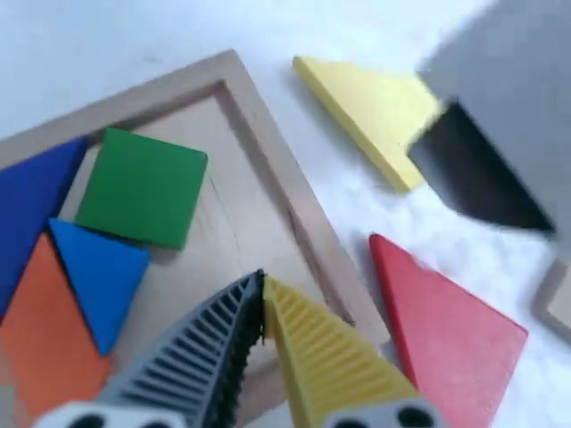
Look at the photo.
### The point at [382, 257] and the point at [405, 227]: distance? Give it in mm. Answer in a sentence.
The straight-line distance between the point at [382, 257] and the point at [405, 227] is 19 mm.

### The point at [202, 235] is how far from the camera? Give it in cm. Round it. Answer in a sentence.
The range from the camera to the point at [202, 235] is 15 cm.

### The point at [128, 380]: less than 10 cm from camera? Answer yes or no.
Yes

